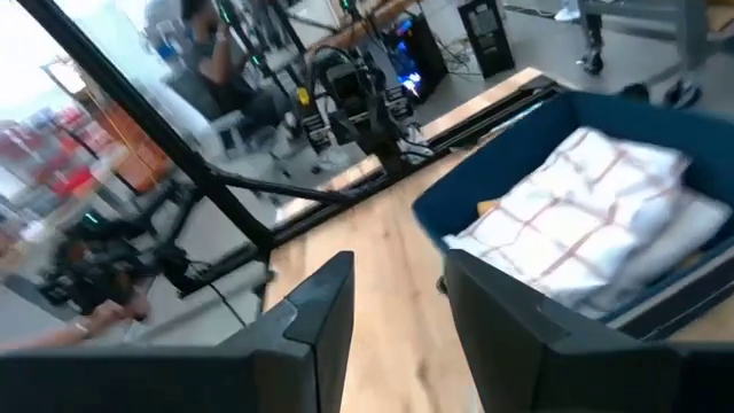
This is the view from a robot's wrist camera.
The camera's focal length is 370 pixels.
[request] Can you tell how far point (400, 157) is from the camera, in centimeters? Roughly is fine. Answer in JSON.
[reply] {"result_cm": 81}
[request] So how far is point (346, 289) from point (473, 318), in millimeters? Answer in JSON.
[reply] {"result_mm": 30}
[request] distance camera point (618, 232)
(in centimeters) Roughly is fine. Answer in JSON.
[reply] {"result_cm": 40}
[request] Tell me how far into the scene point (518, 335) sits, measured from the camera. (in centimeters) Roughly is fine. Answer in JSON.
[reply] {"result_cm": 7}
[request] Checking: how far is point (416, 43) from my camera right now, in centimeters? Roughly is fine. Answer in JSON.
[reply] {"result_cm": 272}
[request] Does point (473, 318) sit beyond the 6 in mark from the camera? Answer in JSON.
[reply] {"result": false}
